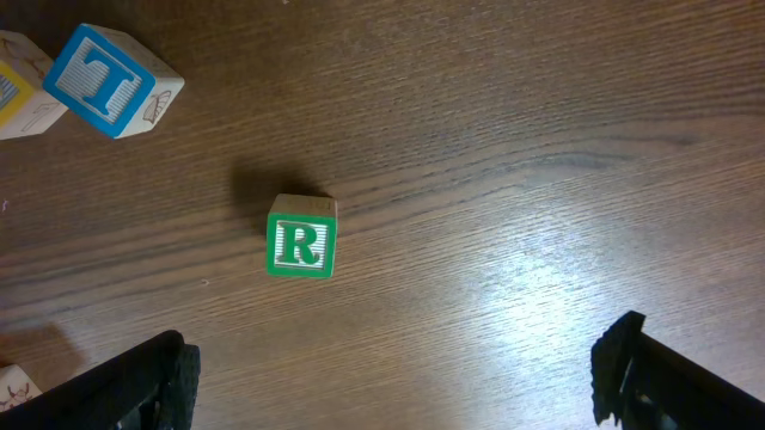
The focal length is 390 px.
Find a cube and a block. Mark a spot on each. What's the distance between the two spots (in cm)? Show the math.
Cube: at (30, 108), depth ~ 14.9 cm
Block: at (110, 79), depth ~ 14.4 cm
Gap in the image plane ~ 3.6 cm
Depth gap = 14.9 - 14.4 = 0.5 cm
Distance = sqrt(gap in the image plane**2 + depth gap**2) = sqrt(3.6**2 + 0.5**2) = 3.6 cm
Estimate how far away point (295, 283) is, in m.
0.21
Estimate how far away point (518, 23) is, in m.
0.18
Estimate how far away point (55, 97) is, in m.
0.14
